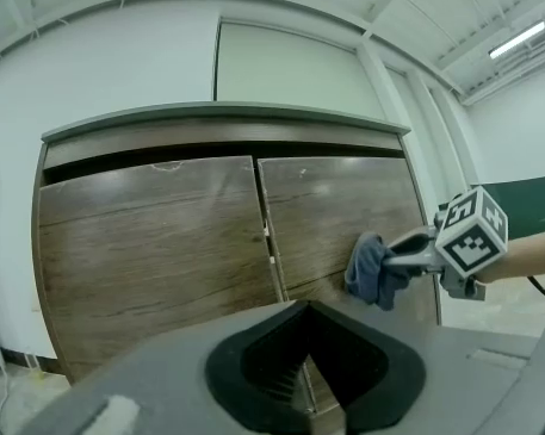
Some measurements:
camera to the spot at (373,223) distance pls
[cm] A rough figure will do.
30cm
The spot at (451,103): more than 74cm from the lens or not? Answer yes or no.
yes
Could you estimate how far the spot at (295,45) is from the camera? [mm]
1220mm
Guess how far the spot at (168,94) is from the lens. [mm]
765mm
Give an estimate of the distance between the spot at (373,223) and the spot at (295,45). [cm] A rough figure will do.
181cm
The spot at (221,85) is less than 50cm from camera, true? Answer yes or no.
no
